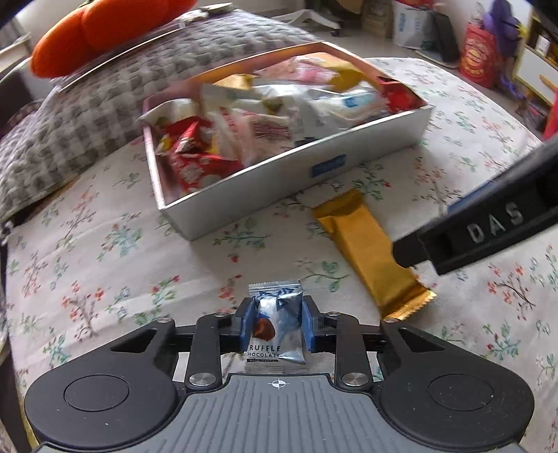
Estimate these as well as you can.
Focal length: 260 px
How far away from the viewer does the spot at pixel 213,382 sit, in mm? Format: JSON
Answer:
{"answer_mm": 60}
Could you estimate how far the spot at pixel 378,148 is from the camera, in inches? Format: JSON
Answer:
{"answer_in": 8.1}
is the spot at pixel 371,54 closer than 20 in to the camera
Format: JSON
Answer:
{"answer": false}
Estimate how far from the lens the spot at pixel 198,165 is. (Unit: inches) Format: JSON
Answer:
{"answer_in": 6.2}
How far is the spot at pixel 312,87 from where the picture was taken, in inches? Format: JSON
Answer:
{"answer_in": 7.8}
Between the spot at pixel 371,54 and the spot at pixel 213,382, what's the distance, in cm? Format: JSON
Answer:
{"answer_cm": 157.3}
